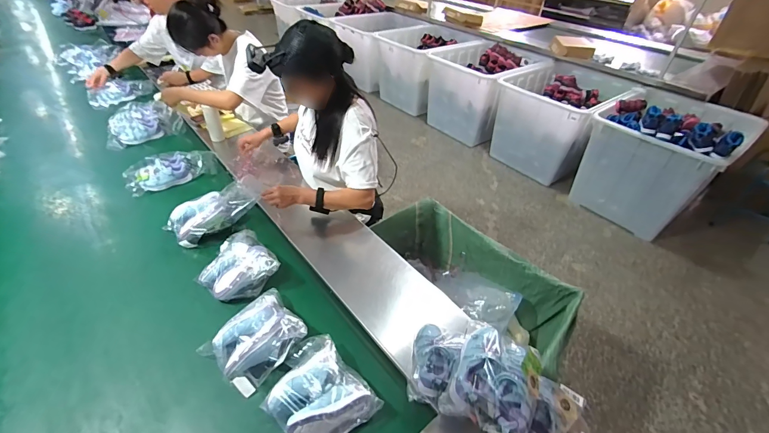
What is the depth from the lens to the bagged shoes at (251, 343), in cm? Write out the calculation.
Opposite edges: (223, 374), (291, 311)
Real size parallel to the image plane ≈ 23.0 cm
Size in the image = √((291 − 223)² + (374 − 311)²) = 93 px
Focal length ≈ 350 px
Distance = focal length × real size / size in the image = 350 × 23.0 / 93 = 86.6 cm
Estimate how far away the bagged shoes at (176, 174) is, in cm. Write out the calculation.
Opposite edges: (125, 180), (216, 157)
Real size parallel to the image plane ≈ 37.9 cm
Size in the image = √((216 − 125)² + (180 − 157)²) = 94 px
Distance = focal length × real size / size in the image = 350 × 37.9 / 94 = 141.1 cm
